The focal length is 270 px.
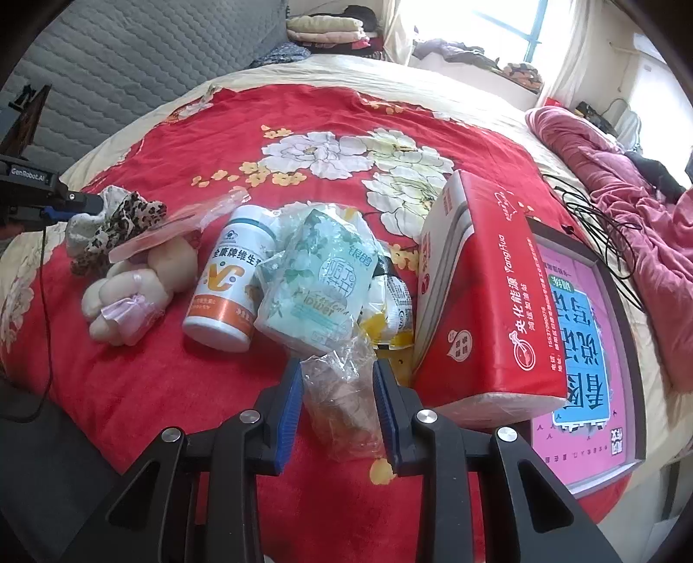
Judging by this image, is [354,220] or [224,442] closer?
[224,442]

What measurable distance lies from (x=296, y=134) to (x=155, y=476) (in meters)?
0.452

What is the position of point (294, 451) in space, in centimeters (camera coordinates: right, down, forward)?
(-2.7, 9.0, 13.6)

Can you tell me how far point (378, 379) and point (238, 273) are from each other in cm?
11.6

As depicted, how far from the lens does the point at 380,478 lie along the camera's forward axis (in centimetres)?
12.9

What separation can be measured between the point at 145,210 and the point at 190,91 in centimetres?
78.4

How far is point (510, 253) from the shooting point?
0.140m

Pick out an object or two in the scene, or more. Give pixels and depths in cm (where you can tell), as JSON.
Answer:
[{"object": "framed pink poster", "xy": [593, 347]}, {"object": "red carton", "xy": [489, 295], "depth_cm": 12.1}, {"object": "cream plush toy", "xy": [130, 299], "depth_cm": 13.7}, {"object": "green tissue pack", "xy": [316, 277], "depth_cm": 14.2}, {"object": "crumpled clear plastic bag", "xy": [342, 399]}]

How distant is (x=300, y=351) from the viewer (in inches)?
5.54

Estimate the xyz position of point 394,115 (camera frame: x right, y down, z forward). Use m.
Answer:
(0.111, -0.376, 0.456)

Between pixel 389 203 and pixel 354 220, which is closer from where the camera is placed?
pixel 354 220

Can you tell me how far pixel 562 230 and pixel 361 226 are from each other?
378mm

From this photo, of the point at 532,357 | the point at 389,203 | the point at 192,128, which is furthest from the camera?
the point at 192,128

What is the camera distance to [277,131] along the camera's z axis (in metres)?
0.378

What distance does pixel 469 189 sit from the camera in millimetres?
171

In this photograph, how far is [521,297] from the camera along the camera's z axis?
123 mm

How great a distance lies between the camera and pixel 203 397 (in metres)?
0.150

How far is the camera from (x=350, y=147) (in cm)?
35.8
